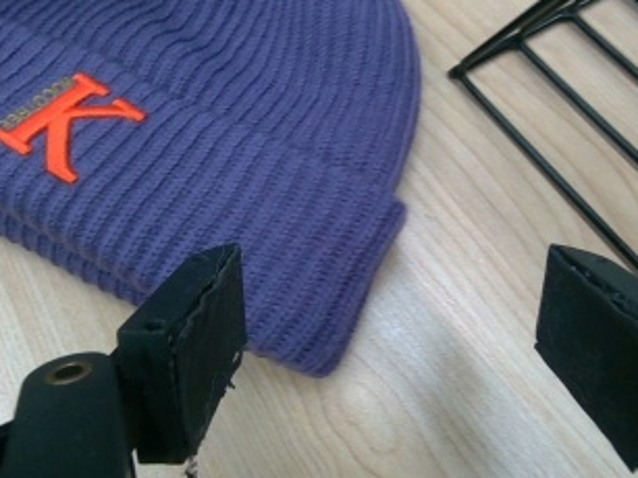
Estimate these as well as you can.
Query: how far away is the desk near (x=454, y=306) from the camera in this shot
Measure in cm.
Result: Approximately 15.0 cm.
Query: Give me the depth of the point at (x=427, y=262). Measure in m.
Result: 0.157 m from the camera.
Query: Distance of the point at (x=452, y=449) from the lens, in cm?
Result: The point at (x=452, y=449) sits about 13.4 cm away.
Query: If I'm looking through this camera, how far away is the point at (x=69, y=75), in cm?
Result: It's roughly 16.7 cm from the lens.
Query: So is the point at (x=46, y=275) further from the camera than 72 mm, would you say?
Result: yes
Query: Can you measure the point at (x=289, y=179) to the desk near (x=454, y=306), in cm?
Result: Around 6.9 cm.
